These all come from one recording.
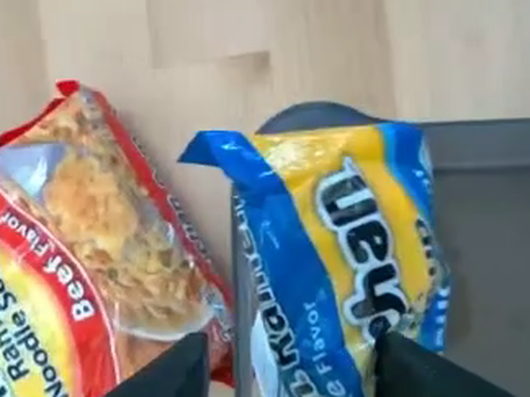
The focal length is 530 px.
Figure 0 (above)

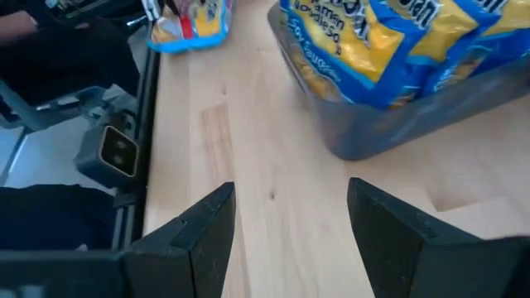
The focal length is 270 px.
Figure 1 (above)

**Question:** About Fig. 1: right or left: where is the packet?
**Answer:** right

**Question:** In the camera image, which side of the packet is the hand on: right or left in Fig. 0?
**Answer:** right

